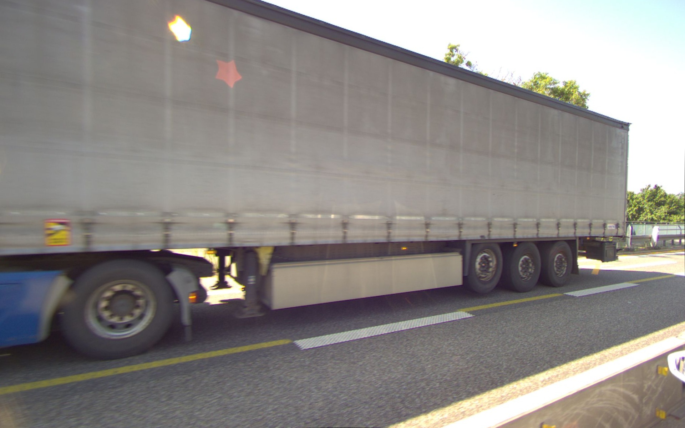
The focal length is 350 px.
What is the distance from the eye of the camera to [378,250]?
19.7 feet

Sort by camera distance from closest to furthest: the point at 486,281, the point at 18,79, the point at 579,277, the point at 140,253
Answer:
the point at 18,79 → the point at 140,253 → the point at 486,281 → the point at 579,277

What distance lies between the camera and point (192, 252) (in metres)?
4.64

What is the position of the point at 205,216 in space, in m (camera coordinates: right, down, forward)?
(-1.58, 0.00, 3.98)

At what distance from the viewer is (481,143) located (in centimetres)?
651

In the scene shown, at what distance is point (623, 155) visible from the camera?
9474 mm

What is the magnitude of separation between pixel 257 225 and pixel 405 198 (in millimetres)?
2418

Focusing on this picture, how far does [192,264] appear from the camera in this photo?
161 inches

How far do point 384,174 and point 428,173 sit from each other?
945 millimetres

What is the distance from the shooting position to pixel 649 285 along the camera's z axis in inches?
312

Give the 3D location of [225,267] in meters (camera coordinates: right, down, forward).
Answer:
(-1.41, 0.58, 4.16)

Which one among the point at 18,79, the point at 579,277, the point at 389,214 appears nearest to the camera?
the point at 18,79

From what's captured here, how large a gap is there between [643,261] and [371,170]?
12558 mm

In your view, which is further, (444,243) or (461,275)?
(444,243)

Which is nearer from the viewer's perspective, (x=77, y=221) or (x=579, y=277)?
(x=77, y=221)

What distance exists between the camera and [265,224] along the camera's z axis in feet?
14.3

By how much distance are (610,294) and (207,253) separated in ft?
24.8

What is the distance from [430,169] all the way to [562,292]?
3891mm

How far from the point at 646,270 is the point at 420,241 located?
331 inches

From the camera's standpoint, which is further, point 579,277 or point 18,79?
point 579,277

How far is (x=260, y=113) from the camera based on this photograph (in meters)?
4.31

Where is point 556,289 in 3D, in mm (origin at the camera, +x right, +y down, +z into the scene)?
(4385, 1453, 7292)

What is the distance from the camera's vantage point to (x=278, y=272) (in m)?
4.47
